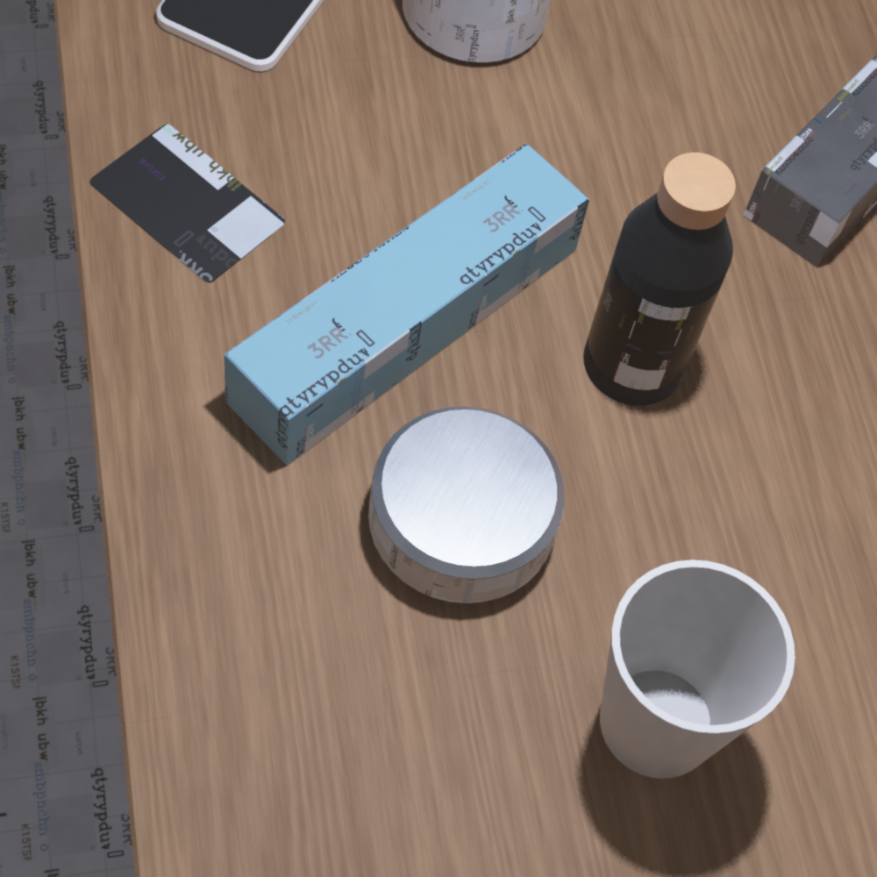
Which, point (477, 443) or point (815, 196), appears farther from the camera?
point (815, 196)

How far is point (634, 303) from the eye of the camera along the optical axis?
0.758 m

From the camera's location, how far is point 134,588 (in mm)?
755

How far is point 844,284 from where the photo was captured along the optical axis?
0.871m

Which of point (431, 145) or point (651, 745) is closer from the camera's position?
point (651, 745)

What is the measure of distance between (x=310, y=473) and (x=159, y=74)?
24.6 centimetres

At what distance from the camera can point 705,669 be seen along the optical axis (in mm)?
739

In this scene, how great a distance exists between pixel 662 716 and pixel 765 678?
0.193 feet

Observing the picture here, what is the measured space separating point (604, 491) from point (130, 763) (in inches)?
9.72

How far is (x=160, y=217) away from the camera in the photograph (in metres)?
0.851

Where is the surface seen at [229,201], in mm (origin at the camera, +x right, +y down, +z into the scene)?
(-104, -118, 859)

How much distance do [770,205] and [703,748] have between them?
30.9 centimetres

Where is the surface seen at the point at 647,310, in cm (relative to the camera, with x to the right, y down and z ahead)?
(9.2, -5.6, 75.7)

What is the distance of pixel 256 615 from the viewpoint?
2.474 ft

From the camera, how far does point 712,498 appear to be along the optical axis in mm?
804

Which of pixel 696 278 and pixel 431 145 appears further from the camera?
pixel 431 145

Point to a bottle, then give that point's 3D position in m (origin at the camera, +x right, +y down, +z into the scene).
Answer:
(662, 283), at (0.096, -0.066, 0.738)

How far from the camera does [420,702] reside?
0.742 meters

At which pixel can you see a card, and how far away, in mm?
[188, 203], 857 mm
